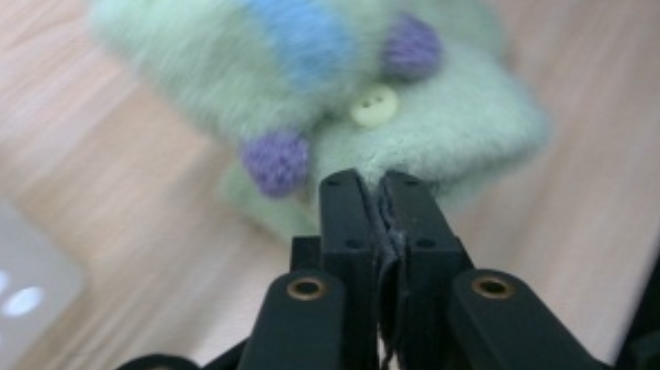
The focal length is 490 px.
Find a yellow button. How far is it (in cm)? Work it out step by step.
Pixel: (373, 108)
Edges: (352, 118), (396, 96)
Size in pixels = √((396 - 352)² + (118 - 96)²) = 49 px
Actual size ≈ 1.1 cm
Distance from the camera = focal length × actual size / size in pixels = 490 × 1.1 / 49 = 11.0 cm
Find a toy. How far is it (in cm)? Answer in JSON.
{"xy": [322, 52], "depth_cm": 11.1}
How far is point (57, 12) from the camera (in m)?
0.226
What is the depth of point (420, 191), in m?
0.095
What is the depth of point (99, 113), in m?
0.192
